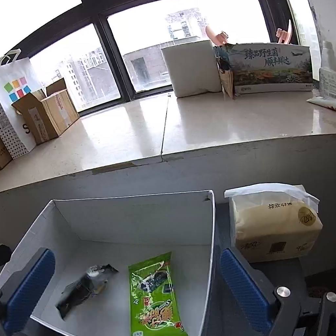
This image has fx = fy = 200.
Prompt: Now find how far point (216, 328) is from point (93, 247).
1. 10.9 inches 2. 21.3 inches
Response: 1. 10.9 inches

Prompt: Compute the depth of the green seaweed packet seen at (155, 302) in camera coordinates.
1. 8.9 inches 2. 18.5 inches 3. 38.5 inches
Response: 1. 8.9 inches

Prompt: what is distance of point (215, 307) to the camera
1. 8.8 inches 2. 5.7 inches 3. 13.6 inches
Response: 1. 8.8 inches

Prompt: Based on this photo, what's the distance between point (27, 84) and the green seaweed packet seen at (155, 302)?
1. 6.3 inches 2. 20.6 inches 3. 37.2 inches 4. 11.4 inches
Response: 3. 37.2 inches

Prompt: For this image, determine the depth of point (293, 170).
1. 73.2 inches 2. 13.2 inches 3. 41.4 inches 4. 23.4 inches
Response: 2. 13.2 inches

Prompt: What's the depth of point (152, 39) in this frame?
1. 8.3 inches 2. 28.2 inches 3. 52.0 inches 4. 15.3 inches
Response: 2. 28.2 inches

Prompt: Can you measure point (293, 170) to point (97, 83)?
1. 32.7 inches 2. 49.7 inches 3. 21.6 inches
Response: 1. 32.7 inches

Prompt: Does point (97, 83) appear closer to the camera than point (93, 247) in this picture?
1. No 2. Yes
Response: 1. No

